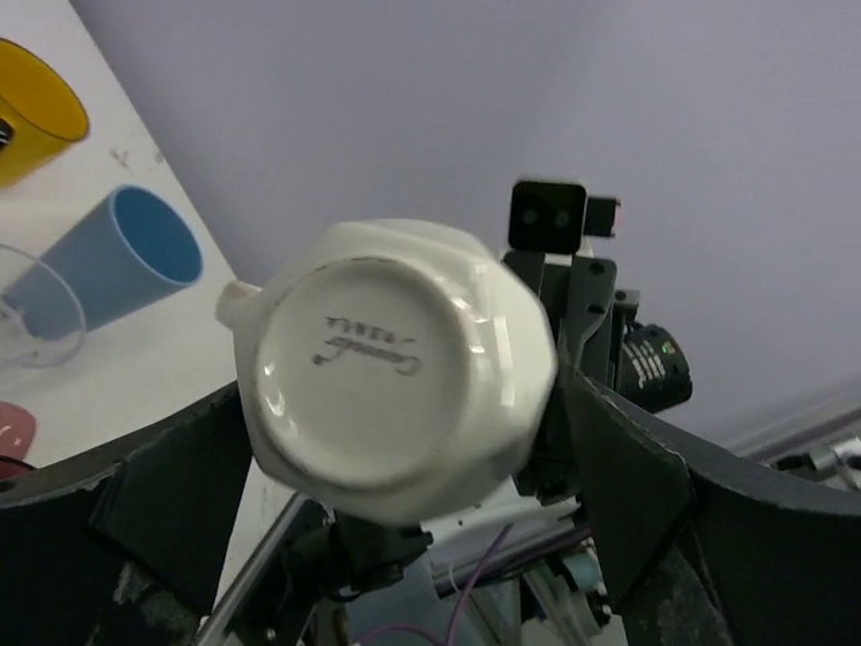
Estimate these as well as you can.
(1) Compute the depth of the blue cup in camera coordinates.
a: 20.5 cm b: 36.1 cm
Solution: b
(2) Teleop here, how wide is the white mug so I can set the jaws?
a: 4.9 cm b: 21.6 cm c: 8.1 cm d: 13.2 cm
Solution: c
